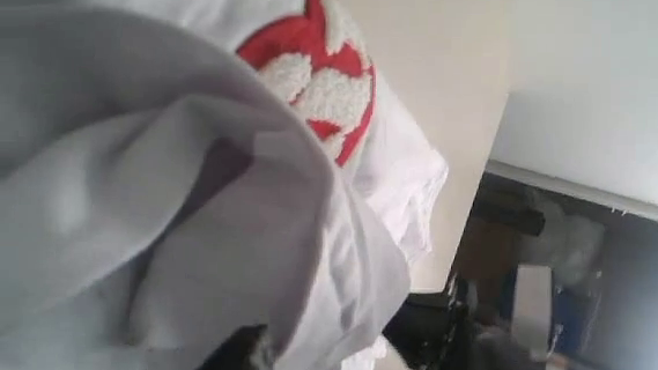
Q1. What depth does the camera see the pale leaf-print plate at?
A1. Not in frame.

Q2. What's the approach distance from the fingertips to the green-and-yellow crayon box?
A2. Green-and-yellow crayon box not visible.

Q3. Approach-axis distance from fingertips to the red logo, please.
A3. About 3.0 inches.

